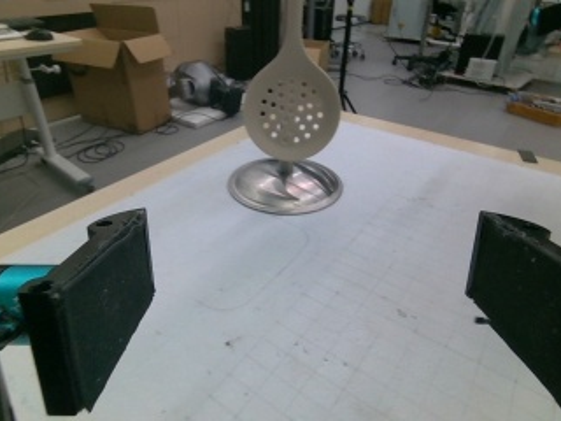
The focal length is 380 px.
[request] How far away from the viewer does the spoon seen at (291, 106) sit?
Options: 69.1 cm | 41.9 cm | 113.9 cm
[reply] 41.9 cm
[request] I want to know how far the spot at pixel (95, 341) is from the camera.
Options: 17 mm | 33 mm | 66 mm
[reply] 66 mm
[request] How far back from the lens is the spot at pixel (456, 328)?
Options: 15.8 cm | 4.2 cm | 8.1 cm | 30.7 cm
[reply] 30.7 cm
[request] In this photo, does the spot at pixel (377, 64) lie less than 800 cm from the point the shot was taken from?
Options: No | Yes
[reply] Yes
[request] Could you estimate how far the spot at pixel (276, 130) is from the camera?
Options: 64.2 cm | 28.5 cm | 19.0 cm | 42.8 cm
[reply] 42.8 cm
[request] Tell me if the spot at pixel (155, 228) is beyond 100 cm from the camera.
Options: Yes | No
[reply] No
